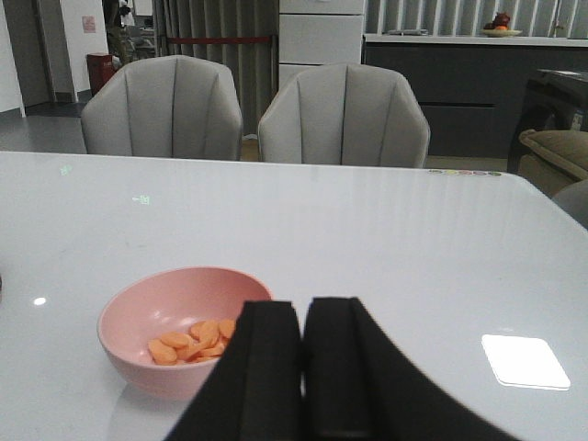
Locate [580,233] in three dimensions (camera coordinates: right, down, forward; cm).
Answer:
(41.0, 3.4, 64.8)

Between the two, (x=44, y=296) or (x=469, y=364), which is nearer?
(x=469, y=364)

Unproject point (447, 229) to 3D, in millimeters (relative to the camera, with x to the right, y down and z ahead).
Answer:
(224, 27, 649)

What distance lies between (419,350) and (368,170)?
0.526m

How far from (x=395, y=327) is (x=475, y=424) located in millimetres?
381

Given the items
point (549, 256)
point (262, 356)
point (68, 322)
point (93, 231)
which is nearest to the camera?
point (262, 356)

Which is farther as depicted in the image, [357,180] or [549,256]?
[357,180]

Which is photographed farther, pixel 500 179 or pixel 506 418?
pixel 500 179

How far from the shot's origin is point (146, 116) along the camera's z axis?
4.626 feet

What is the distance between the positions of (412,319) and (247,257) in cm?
21.2

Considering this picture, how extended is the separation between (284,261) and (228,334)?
17.2 centimetres

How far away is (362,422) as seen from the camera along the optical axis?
0.267 ft

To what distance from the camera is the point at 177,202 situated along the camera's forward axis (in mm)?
725

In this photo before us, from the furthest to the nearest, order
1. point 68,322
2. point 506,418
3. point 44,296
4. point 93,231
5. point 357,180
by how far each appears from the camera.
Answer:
point 357,180
point 93,231
point 44,296
point 68,322
point 506,418

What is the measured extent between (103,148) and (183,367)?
3.949 feet

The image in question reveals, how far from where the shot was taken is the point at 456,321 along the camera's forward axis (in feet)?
1.478

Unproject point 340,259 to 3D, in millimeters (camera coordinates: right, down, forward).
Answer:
(61, 61, 560)

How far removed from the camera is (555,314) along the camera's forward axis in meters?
0.466

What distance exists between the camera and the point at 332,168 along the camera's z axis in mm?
901

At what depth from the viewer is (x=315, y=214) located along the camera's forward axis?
688mm

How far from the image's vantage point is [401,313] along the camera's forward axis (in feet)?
1.509

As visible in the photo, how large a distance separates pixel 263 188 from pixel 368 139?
0.628m

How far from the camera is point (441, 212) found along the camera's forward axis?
705 mm
